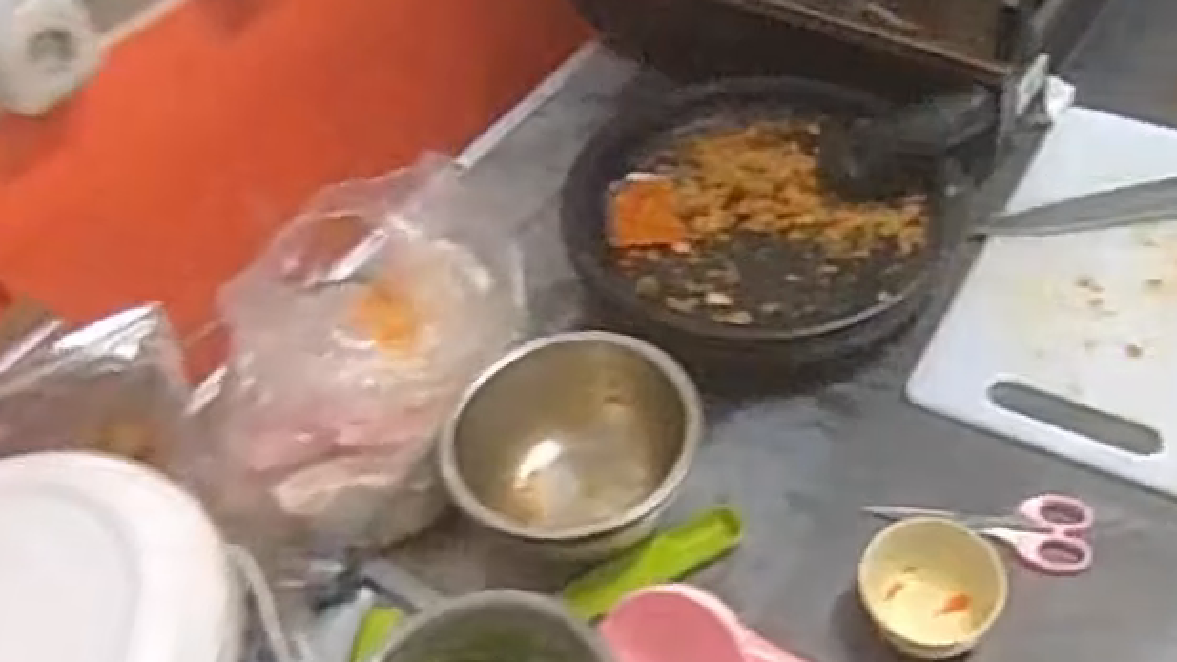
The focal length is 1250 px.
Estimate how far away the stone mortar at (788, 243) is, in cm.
106.9
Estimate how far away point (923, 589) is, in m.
0.802
